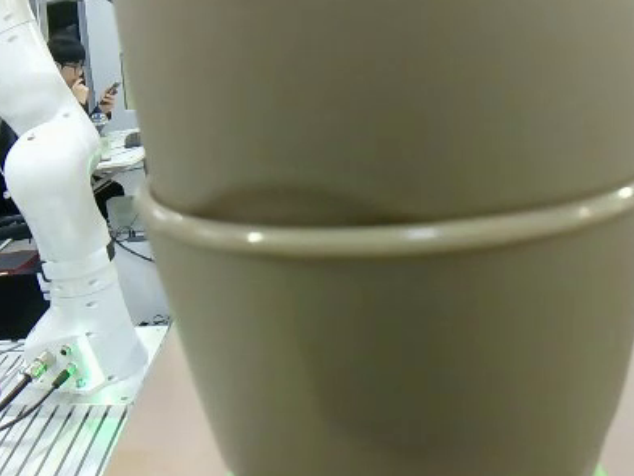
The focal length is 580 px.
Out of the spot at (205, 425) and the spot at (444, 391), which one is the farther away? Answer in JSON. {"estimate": "spot at (205, 425)"}
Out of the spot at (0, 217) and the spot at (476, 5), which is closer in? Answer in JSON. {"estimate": "spot at (476, 5)"}
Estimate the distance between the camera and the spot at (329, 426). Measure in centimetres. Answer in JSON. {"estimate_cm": 6.6}
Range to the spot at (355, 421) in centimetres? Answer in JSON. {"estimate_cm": 6.4}
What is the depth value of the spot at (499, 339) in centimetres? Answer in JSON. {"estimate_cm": 5.8}
